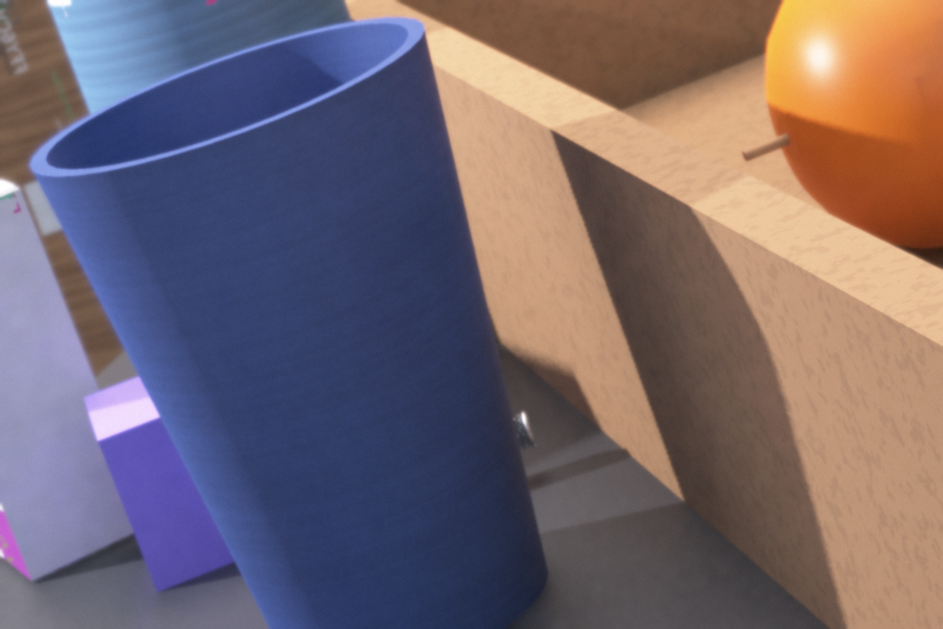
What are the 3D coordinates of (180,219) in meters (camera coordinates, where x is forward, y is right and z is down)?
(0.482, -0.048, -0.016)

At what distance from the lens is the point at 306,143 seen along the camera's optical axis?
1.573ft

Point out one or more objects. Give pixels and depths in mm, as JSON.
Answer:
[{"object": "cup", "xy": [313, 325], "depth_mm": 489}]

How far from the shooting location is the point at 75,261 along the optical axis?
344.6cm

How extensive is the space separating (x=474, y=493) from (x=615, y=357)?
5.9 cm

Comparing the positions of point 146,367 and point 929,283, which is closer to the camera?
point 929,283

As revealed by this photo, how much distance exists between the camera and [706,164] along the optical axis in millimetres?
477

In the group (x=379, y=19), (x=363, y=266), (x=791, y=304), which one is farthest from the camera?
(x=379, y=19)

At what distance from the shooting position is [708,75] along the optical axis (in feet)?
2.77

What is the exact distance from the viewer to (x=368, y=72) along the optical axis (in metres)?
0.49

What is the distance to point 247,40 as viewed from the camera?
26.07 inches

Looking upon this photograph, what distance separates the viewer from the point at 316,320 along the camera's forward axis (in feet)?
1.60

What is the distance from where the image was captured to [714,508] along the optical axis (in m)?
0.53

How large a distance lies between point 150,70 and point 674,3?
0.22 meters

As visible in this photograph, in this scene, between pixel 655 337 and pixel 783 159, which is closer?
pixel 655 337

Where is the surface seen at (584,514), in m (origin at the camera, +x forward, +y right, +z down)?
(0.559, 0.022, 0.039)

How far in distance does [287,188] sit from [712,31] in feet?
1.25

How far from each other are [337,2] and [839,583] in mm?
269
